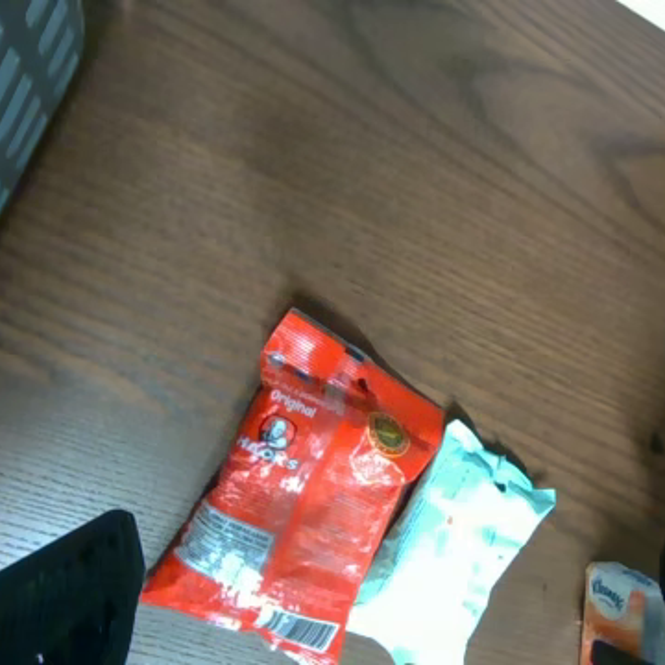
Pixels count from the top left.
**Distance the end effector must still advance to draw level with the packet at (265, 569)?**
The axial distance from the jaws to the packet at (265, 569) is 14.4 cm.

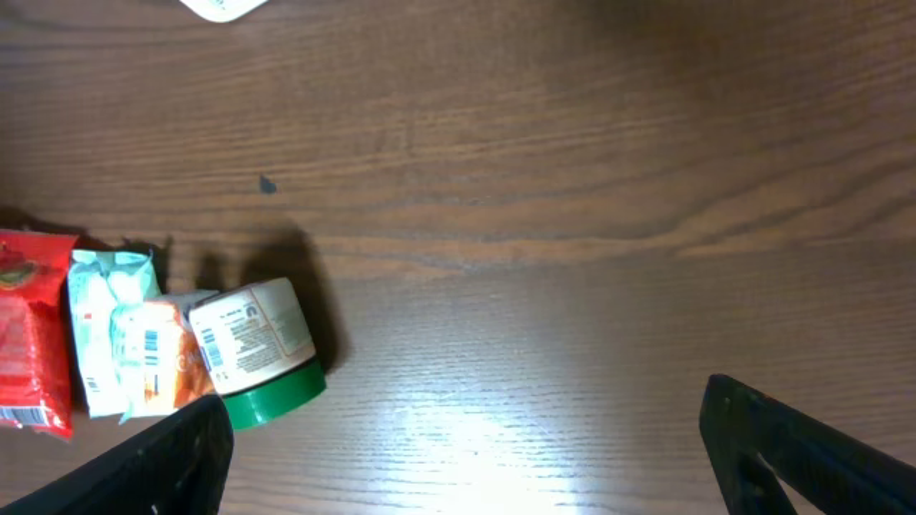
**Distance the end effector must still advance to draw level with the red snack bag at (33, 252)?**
The axial distance from the jaws to the red snack bag at (33, 252) is 25.1 cm.

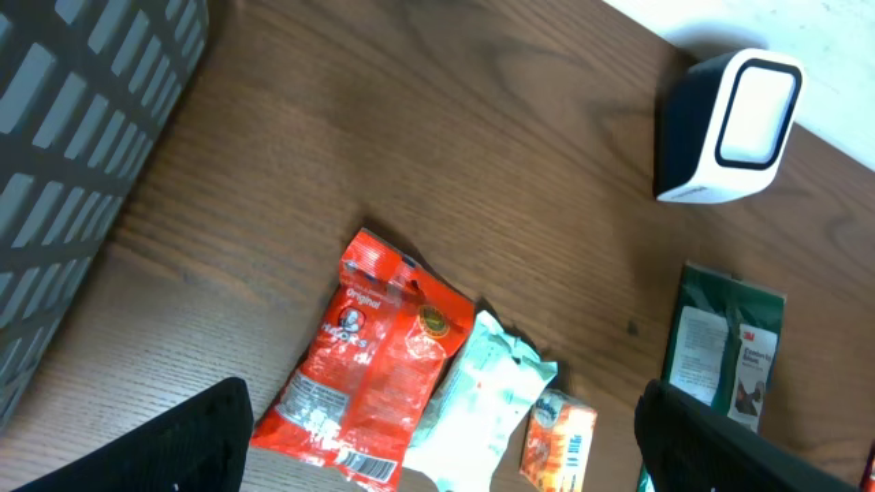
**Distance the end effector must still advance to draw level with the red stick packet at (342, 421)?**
The axial distance from the jaws to the red stick packet at (342, 421) is 14.4 cm.

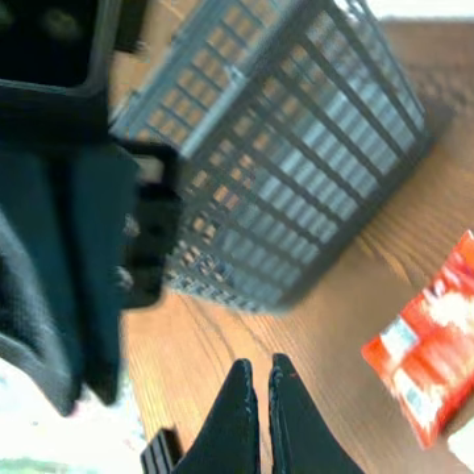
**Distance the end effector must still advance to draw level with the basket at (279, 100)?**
The axial distance from the jaws to the basket at (279, 100) is 34.4 cm.

